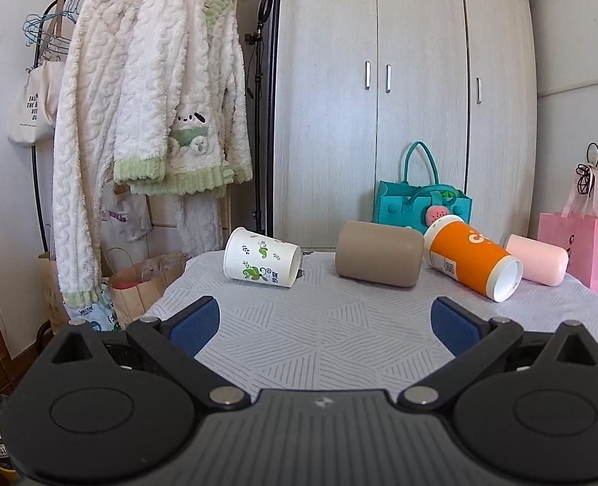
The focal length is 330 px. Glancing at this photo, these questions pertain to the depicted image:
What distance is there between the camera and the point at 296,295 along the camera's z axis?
388mm

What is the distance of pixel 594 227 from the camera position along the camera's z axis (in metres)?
0.67

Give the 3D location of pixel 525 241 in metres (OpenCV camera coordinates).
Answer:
(0.337, 0.003, 0.411)

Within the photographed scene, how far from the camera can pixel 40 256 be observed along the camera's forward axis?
39.89 inches

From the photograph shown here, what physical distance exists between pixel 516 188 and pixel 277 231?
37.43 inches

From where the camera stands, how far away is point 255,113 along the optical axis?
4.191 feet

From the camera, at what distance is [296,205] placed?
110.7 cm

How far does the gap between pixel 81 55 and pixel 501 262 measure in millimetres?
1039

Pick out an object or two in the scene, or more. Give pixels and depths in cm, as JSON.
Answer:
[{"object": "brown cup", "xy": [378, 254], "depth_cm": 39.7}, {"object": "orange cup", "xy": [472, 259], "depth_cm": 37.6}, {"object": "pink cup", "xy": [538, 259], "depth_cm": 38.6}, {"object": "grey patterned table", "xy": [317, 339], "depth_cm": 29.9}]

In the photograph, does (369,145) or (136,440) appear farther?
(369,145)

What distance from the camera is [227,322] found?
1.058ft

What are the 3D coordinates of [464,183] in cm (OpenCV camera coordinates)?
(60.2, -21.4, 109.1)

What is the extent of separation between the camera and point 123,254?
1298 mm

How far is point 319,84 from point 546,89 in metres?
0.94

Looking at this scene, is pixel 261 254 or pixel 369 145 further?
pixel 369 145

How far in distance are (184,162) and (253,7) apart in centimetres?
91.7

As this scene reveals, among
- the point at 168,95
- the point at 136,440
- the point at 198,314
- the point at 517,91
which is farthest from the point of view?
the point at 517,91

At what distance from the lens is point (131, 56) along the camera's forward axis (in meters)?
0.58
